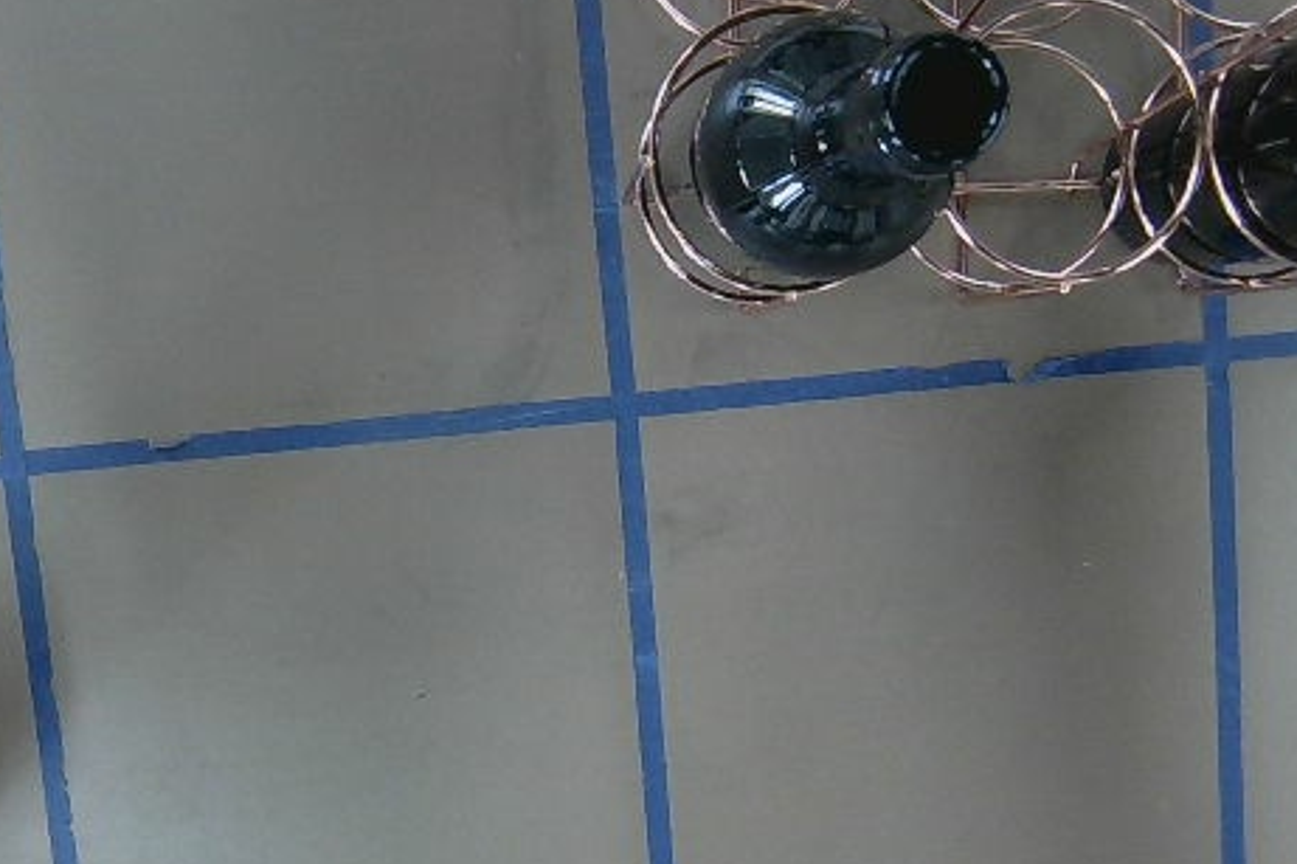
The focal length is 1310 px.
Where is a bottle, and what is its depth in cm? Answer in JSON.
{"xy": [837, 128], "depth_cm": 30.6}
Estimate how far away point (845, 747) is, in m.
0.536
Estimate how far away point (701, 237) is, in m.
0.506
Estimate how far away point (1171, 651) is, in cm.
53.3
